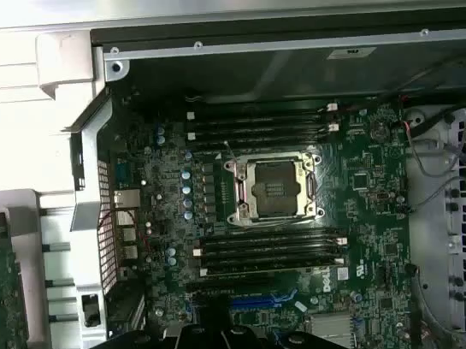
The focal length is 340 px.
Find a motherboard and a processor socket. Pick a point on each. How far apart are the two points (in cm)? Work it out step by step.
Motherboard: at (267, 209), depth ≈ 35.0 cm
Processor socket: at (274, 183), depth ≈ 34.9 cm
Gap in the image plane ≈ 2.8 cm
Depth gap = 35.0 - 34.9 = 0.1 cm
Total distance = sqrt(gap in the image plane^2 + depth gap^2) = sqrt(2.8^2 + 0.1^2) = 2.8 cm
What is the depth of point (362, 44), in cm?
21.0
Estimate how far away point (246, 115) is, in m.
0.347
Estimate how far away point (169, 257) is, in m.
0.352
